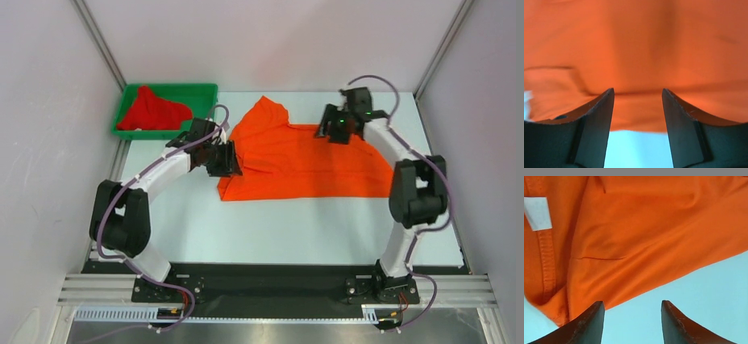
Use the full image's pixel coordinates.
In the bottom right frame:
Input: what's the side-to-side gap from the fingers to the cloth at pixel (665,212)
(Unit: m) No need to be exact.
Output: right: 0.04 m
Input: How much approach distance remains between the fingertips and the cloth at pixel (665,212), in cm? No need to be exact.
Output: 12 cm
